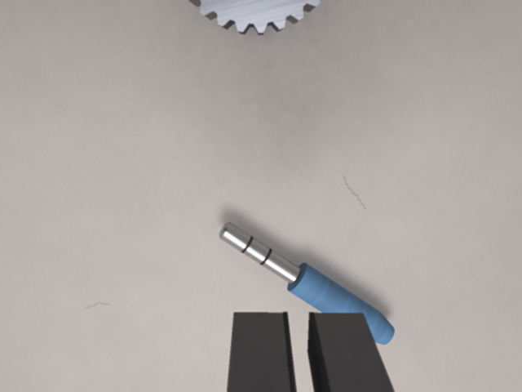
What's the z-distance of the plug located at (308,283) from the camera?
=> 15.8 centimeters
Need the farther of the surface at (167,365) and the surface at (229,84) from the camera.
=> the surface at (167,365)
What is the distance between the camera and the surface at (428,191)?
=> 16.0 centimeters
Say how far the surface at (157,171) is from the plug located at (308,283).
=> 6.2 centimeters
Could you estimate how far the surface at (406,386) is from the camera?
=> 18.2 centimeters
How far is the surface at (455,377) from where the picture was taken?
=> 18.1 centimeters
Checking: how far is the surface at (514,314) from my camera right now?
=> 17.3 centimeters
